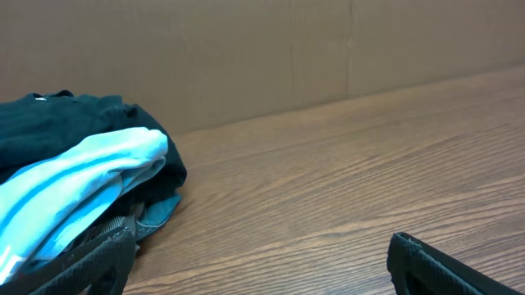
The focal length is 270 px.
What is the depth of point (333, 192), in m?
0.373
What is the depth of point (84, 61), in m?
0.490
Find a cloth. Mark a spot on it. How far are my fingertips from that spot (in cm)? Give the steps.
Where the fingertips would meet: at (260, 242), depth ~ 9.5 cm
Cloth: at (59, 192), depth ~ 23.3 cm
Forward = object depth - fingertip depth = 23.3 - 9.5 = 13.8 cm
Right of the fingertips ~ -17.9 cm
Down from the fingertips ~ 0.6 cm
Distance = sqrt(forward**2 + right**2 + down**2) = sqrt(13.8**2 + (-17.9)**2 + 0.6**2) = 22.6 cm
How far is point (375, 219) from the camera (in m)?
0.322
